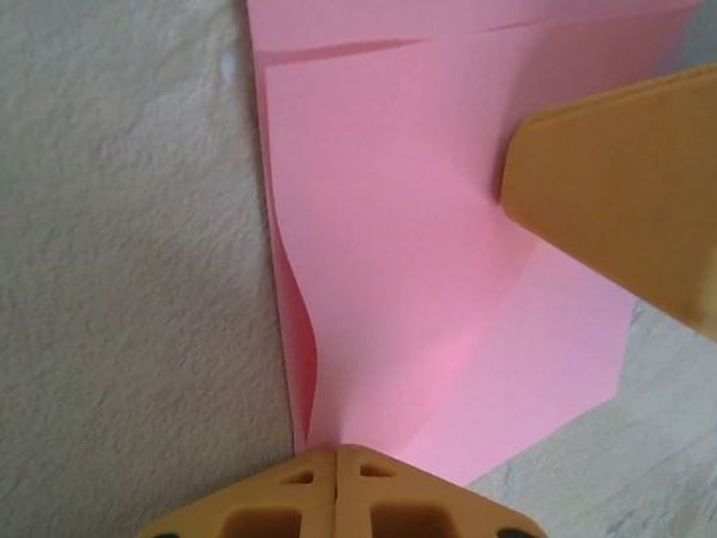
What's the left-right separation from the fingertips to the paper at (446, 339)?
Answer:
right by 0.02 m
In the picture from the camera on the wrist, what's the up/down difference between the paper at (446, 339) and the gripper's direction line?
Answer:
up by 0.02 m
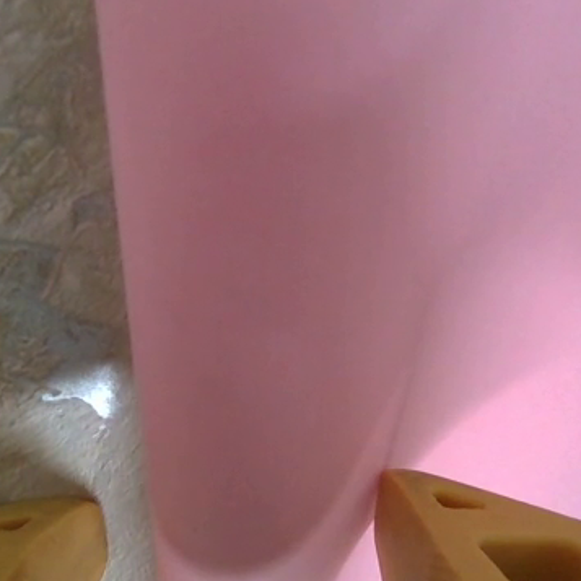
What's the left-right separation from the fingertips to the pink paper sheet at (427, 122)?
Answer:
right by 0.02 m
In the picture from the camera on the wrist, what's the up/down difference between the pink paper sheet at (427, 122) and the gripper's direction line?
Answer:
up by 0.06 m
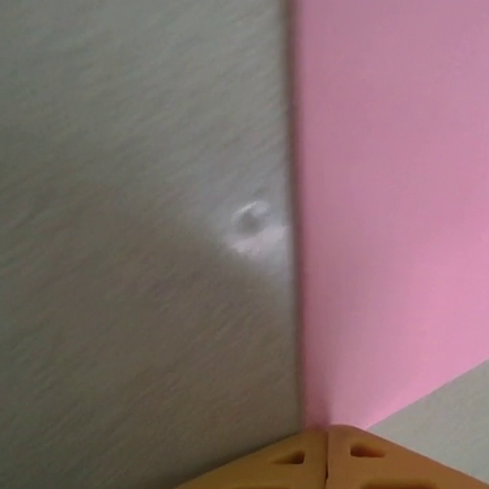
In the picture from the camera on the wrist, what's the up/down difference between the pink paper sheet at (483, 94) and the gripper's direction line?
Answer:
up by 0.06 m
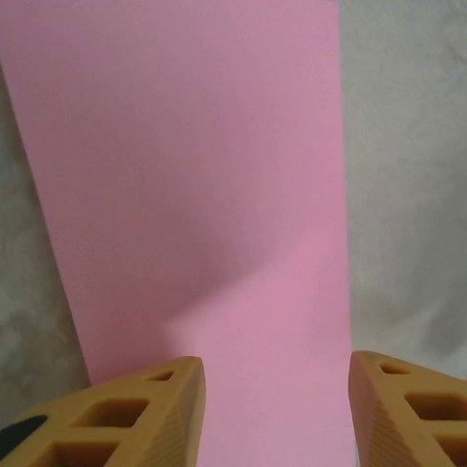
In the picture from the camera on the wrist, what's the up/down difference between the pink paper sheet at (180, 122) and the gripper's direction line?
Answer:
up by 0.06 m
